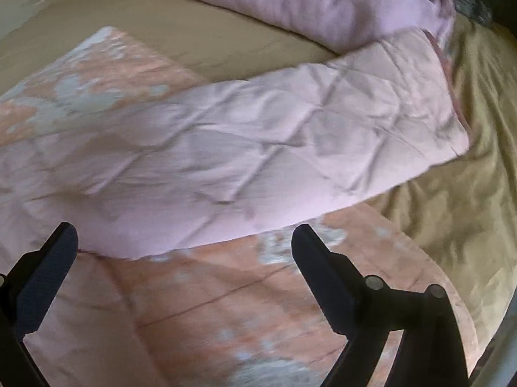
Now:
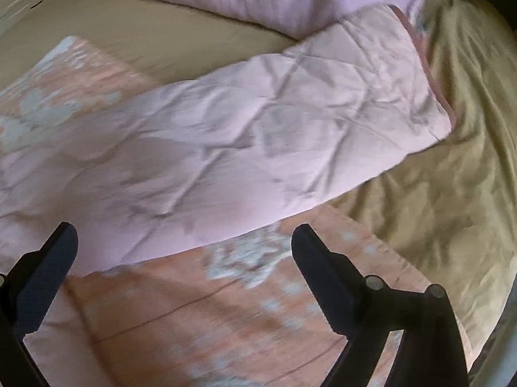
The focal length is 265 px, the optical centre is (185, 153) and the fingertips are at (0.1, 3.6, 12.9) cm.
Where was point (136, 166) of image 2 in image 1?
[197, 155]
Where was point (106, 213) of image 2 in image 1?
[167, 197]
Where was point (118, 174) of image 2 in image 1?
[179, 161]
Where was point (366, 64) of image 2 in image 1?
[401, 81]
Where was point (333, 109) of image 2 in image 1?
[372, 119]
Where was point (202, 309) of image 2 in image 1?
[253, 293]
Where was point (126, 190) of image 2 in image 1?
[188, 177]
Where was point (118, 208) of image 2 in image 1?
[180, 193]
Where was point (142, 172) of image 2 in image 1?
[203, 161]
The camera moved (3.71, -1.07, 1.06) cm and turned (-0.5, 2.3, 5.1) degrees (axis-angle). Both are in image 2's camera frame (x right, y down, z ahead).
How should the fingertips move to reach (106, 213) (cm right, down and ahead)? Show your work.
Same point in image 1: (167, 197)
Lens distortion: small
With the camera's turn undone = (167, 197) rotated by (0.5, -2.3, -5.1) degrees = (160, 197)
Parallax in x = 160 - 106 = 54 px
Pixels from centre = 160 - 185 = -25 px
Depth = (focal length * move right - pixels from centre * move ahead) / parallax = (265 * 3.71 - (-25) * 1.06) / 54 = (983.15 - (-26.5)) / 54 = 1009.65 / 54 = 18.7 cm
Right of the camera: about -5.9 cm
Down from the camera: about 4.5 cm
Offset = (right, down, depth) - fingertips = (-5.9, 4.5, 18.7) - (0.1, 3.6, 12.9) = (-6.0, 0.9, 5.8) cm
Between the fingers? no
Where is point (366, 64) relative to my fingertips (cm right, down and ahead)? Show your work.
Same point in image 1: (401, 81)
Lens distortion: too large to triangulate
Estimated depth: about 19.3 cm
Right of the camera: about 16.8 cm
Down from the camera: about -8.3 cm
Offset = (right, down, depth) - fingertips = (16.8, -8.3, 19.3) - (0.1, 3.6, 12.9) = (16.7, -11.9, 6.4) cm
Between the fingers? no
